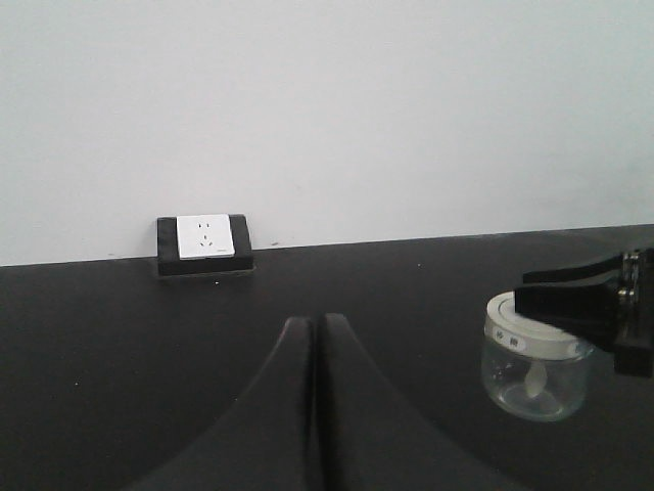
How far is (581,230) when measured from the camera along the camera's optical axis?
3.562ft

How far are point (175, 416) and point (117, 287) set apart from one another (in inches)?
12.13

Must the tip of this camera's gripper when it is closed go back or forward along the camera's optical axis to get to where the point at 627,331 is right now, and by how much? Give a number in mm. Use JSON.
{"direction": "forward", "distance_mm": 198}

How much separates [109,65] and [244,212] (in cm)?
30.3

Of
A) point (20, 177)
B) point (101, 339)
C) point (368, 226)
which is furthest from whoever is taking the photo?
point (368, 226)

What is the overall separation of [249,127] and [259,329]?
349 millimetres

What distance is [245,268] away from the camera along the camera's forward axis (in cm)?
80.2

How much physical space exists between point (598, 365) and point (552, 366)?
264 millimetres

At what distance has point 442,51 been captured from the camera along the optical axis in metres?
0.870

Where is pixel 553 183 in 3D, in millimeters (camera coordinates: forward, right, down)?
(1046, 490, -82)

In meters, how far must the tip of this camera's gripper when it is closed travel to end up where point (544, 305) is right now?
0.306

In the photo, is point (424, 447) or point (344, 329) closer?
point (424, 447)

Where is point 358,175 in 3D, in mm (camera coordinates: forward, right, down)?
(909, 78, -86)

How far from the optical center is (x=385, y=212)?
0.950 metres

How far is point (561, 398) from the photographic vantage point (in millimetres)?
386

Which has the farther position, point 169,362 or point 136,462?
point 169,362

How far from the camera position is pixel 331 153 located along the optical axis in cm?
88.0

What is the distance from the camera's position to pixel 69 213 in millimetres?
785

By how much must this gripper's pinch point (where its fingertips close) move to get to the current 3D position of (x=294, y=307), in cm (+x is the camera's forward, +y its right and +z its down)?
(57.0, -2.8, 8.5)

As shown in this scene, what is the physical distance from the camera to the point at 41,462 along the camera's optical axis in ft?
1.347

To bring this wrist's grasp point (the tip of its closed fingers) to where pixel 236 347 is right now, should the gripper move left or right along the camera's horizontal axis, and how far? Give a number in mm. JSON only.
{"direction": "left", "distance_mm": 91}

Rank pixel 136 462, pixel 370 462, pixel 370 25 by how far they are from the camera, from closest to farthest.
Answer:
pixel 370 462 < pixel 136 462 < pixel 370 25

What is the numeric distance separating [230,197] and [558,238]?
66.4 cm

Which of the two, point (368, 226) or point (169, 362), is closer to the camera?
point (169, 362)

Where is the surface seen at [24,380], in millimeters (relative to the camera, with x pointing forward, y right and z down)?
(514, -293, 158)

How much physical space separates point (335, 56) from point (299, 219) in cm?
28.2

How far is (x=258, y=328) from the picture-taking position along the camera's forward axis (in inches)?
24.92
